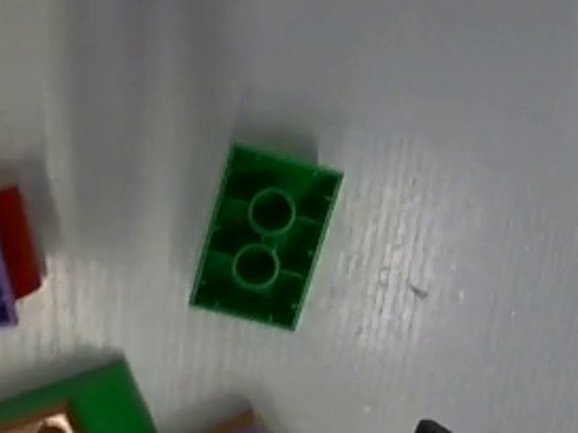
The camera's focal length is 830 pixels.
Judging by eye, the spot at x=460, y=3 is 9.5 inches from the camera.
Between the spot at x=532, y=395 and the spot at x=1, y=255, the one that comes first in depth is the spot at x=1, y=255.
Seen from the camera, the spot at x=185, y=32 lies at a depth of 9.3 inches.
The distance between the lens and the spot at x=273, y=414 is 10.4 inches.
